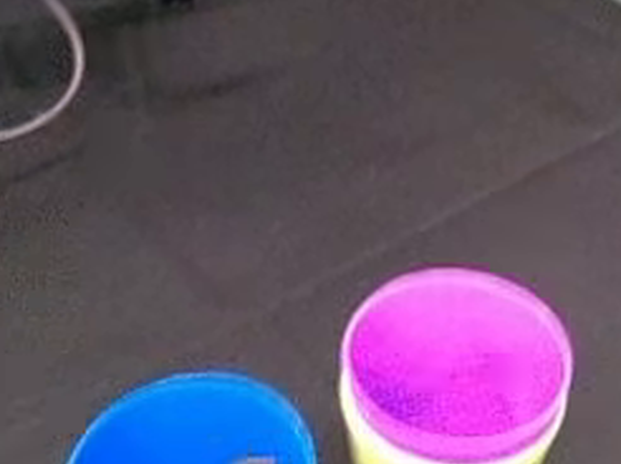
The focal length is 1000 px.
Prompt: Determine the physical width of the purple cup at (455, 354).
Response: Around 2.5 inches.

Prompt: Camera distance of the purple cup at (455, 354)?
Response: Around 12.3 inches.

